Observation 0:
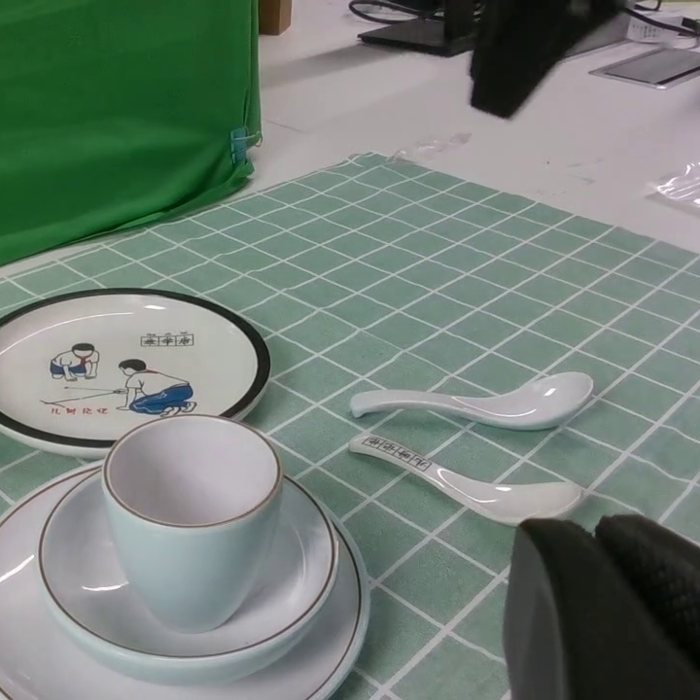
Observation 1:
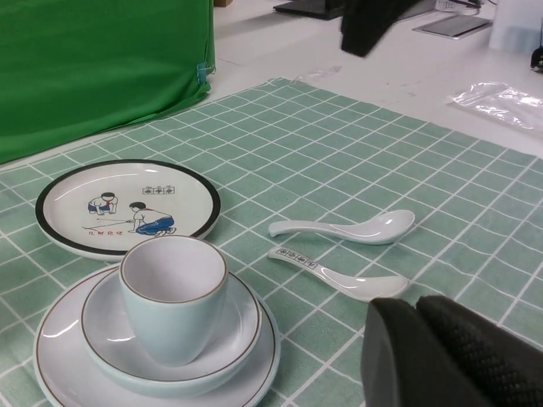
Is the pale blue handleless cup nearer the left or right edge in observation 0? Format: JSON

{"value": "left"}

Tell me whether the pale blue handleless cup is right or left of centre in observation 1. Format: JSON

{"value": "left"}

